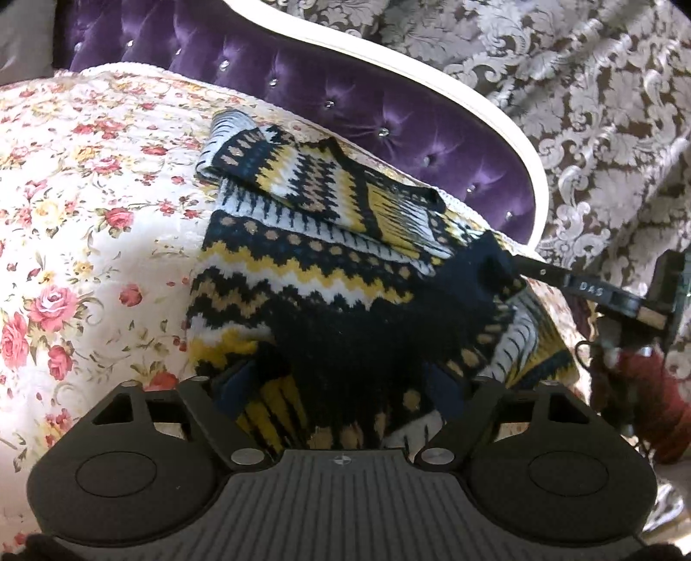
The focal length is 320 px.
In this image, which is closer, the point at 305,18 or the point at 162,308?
the point at 162,308

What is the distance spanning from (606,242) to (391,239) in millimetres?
632

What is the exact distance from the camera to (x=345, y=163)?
1.291 feet

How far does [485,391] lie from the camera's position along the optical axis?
0.086m

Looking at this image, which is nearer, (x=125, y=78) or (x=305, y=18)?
(x=125, y=78)

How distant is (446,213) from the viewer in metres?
0.451

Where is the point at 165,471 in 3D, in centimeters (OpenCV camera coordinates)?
(-3.6, 3.7, 5.0)

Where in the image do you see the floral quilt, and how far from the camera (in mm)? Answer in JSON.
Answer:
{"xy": [87, 216], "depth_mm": 152}

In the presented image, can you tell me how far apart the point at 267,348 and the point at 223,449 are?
0.292 ft

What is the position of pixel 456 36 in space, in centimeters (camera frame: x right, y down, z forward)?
(18.6, -40.8, 37.7)

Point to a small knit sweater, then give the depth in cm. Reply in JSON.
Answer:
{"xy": [346, 276], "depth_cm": 22.3}

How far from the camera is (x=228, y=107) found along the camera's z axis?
0.371 metres

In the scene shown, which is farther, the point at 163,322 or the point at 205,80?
the point at 205,80

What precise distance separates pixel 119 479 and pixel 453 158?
21.66 inches

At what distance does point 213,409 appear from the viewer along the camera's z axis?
0.078 m

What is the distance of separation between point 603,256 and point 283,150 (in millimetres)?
741

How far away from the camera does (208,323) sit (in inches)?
5.80

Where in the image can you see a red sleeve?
(648,389)

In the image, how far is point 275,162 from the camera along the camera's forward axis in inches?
9.87

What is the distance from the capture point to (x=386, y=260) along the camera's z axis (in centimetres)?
26.9
